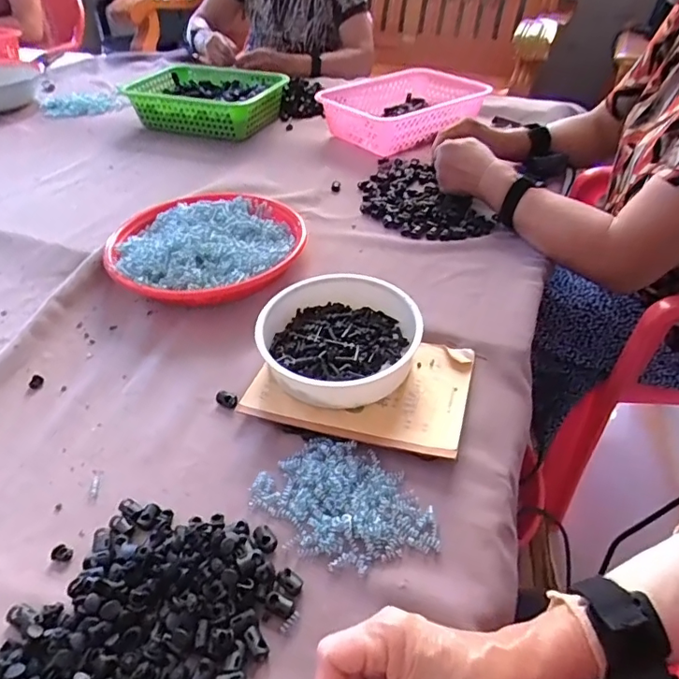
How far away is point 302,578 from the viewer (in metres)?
0.38

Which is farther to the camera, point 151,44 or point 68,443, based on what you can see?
point 151,44

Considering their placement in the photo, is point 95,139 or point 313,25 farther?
point 313,25

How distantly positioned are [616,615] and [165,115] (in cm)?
104.7

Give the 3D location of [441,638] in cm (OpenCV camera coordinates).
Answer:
(5.6, 16.3, 28.3)

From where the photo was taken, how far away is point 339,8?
50.20 inches

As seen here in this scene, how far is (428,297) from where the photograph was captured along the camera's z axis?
61.3cm

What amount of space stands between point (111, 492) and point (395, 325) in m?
0.32

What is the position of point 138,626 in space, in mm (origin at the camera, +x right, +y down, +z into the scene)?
(-135, 192, 348)

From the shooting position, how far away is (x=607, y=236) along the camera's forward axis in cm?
64.2

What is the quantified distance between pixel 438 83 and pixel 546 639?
1.14 meters

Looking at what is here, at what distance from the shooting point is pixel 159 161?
95.7 centimetres

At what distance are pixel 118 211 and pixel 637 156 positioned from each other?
0.79 metres

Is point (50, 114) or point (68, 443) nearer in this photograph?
point (68, 443)

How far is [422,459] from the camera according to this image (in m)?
0.46

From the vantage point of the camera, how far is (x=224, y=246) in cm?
65.6

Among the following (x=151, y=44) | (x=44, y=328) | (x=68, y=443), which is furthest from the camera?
(x=151, y=44)

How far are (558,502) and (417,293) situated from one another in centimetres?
50.9

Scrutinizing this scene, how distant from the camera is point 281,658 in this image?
34.6 centimetres

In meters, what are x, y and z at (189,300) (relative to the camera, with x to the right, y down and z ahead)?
(-0.174, -0.045, 0.602)

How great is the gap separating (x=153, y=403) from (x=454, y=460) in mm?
300

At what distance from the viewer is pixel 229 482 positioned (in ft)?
1.49

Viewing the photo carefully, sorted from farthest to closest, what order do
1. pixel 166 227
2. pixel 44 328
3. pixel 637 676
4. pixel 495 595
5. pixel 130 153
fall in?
pixel 130 153 → pixel 166 227 → pixel 44 328 → pixel 495 595 → pixel 637 676
